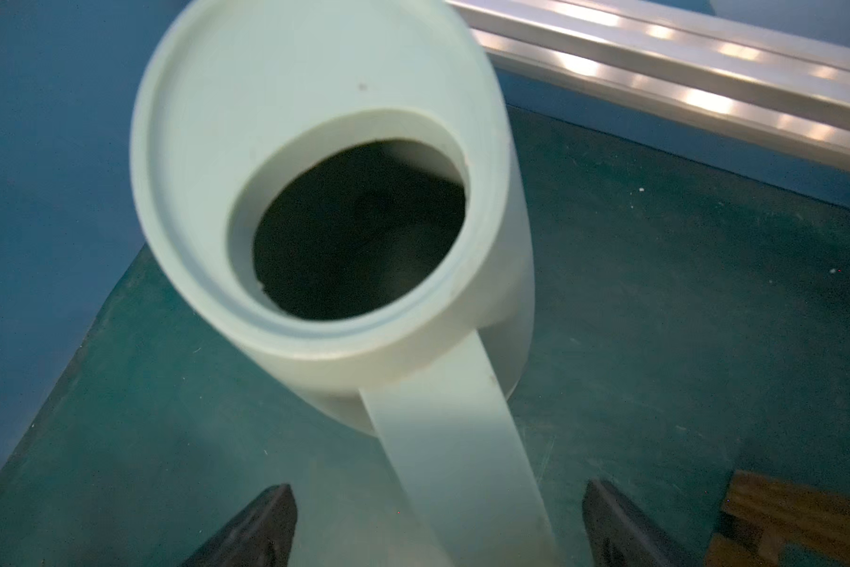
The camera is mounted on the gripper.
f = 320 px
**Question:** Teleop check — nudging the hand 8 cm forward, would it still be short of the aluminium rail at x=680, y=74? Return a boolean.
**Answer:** True

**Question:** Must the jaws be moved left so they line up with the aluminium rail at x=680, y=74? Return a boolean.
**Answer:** False

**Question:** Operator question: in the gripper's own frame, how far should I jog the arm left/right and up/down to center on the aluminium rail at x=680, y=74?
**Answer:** 13.5 cm right and 11.3 cm up

